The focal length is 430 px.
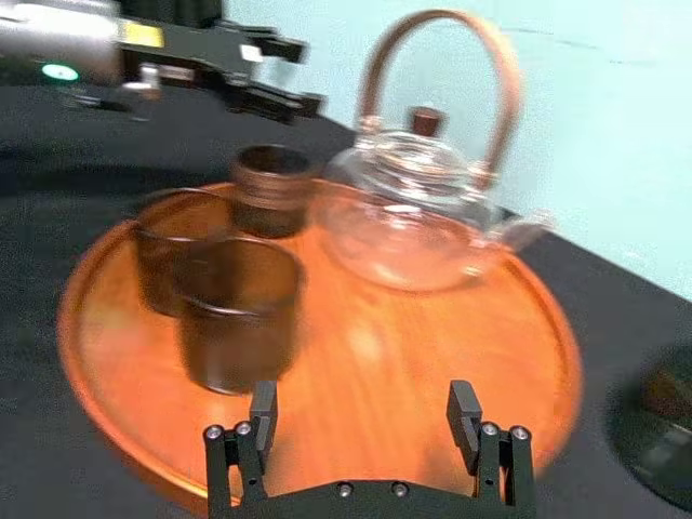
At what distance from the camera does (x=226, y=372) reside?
0.219 meters

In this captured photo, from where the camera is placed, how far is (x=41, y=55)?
0.280 meters

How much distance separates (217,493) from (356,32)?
2.122 feet

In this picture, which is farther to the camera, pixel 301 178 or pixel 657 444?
pixel 301 178

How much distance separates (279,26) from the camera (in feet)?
2.479

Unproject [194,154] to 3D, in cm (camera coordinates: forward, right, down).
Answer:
(50.5, -18.3, -13.4)

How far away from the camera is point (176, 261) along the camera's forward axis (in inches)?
9.29

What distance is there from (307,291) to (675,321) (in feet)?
0.998

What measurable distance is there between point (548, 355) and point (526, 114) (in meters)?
0.299

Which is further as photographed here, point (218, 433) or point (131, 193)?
point (131, 193)

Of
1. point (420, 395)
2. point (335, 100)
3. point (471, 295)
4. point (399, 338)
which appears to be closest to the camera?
point (420, 395)

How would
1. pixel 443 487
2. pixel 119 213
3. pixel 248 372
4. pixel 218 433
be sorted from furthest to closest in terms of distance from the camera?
pixel 119 213 > pixel 248 372 > pixel 443 487 > pixel 218 433

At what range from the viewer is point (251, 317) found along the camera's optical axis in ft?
0.653

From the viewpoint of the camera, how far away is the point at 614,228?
16.86 inches

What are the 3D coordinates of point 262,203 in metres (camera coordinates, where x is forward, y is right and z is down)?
(0.346, -0.070, -0.051)

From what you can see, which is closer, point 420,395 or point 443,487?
point 443,487

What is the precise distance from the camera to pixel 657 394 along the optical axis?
0.214m

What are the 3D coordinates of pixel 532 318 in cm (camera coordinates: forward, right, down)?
(31.8, 13.8, 3.9)

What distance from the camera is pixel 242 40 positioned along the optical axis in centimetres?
34.8

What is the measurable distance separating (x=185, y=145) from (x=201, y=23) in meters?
0.553

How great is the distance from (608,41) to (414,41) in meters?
0.239

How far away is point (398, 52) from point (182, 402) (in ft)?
1.742

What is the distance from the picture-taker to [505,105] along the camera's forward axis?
26.9 centimetres
